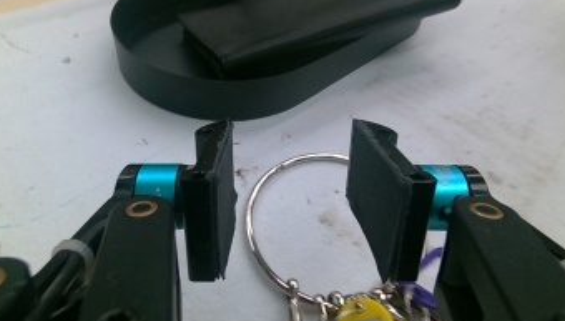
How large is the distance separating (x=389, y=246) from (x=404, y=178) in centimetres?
1.8

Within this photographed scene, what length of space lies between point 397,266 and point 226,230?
41 millimetres

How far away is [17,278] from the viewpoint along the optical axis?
5.3 centimetres

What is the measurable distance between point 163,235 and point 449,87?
10.31 inches

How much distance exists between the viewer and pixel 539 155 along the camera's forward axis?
0.764 ft

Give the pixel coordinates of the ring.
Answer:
[299,218]

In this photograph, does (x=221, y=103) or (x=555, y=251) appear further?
(x=221, y=103)

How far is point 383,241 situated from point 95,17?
0.294 meters

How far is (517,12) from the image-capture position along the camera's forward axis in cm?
37.9

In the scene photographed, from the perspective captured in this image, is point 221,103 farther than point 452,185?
Yes

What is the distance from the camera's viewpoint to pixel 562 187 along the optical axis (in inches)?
8.55

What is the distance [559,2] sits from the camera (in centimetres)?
41.0

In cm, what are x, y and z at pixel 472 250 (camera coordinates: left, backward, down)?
(-3.4, -6.7, 1.6)

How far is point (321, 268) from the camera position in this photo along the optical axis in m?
0.164

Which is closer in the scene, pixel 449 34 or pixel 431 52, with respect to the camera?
pixel 431 52

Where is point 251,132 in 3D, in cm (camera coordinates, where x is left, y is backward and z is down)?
(1.9, -21.6, -1.7)

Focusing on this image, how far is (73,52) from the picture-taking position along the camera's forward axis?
24.7 centimetres

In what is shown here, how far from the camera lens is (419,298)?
14.3 centimetres
